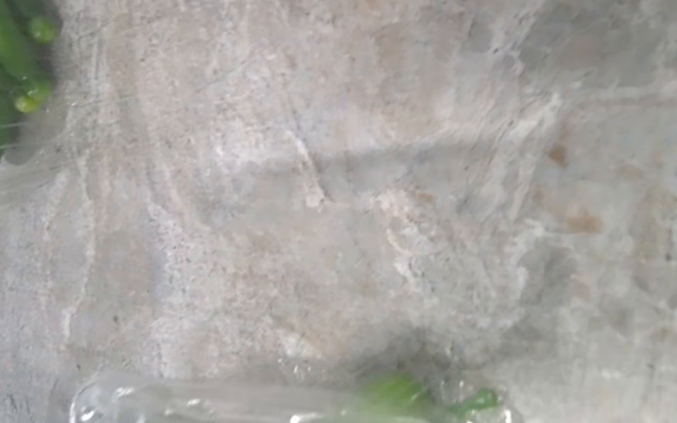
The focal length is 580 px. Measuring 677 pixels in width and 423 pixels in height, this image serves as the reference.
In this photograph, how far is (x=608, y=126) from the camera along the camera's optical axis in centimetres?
13.6

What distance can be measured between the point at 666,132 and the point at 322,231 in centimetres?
10.7

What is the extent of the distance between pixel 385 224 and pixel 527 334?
0.052 metres

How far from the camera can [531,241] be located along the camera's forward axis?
15.2cm

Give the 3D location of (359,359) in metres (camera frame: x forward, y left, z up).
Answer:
(0.192, -0.008, -0.046)

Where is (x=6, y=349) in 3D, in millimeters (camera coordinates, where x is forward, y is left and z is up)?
(335, 173, -69)

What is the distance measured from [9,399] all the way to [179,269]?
0.568ft

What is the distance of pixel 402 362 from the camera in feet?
0.599

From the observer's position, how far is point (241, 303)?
0.222m

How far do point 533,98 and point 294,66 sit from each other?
0.079 meters

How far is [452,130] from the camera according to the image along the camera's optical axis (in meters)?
0.161

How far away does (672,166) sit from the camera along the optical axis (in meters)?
0.128

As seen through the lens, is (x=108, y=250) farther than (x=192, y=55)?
Yes

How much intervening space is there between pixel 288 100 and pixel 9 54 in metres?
0.120

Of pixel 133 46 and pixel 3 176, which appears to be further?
pixel 3 176

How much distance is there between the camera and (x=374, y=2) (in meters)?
0.169

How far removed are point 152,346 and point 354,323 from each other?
4.22 inches

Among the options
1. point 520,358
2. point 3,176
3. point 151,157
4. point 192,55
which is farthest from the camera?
point 3,176

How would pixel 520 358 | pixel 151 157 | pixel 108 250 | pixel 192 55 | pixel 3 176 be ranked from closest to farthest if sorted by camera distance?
pixel 520 358, pixel 192 55, pixel 151 157, pixel 108 250, pixel 3 176

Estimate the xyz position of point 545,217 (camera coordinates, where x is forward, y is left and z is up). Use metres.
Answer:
(0.148, -0.055, -0.001)

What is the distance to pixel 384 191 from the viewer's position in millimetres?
177

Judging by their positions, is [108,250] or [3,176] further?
[3,176]

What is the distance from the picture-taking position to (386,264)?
181mm
